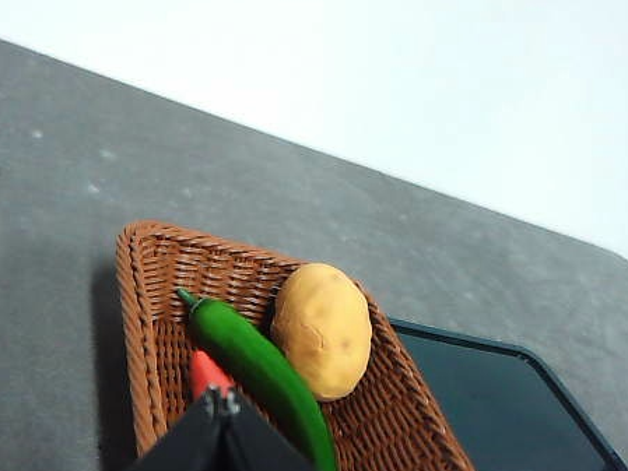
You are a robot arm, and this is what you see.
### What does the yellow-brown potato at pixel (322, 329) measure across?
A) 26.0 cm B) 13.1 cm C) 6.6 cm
C)

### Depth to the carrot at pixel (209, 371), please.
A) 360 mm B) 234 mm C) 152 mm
A)

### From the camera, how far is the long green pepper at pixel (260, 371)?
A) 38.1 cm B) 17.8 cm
A)

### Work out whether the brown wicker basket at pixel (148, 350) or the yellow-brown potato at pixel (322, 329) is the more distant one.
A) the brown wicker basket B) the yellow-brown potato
B)

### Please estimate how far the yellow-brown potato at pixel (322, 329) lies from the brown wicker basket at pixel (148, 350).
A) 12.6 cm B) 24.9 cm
A)

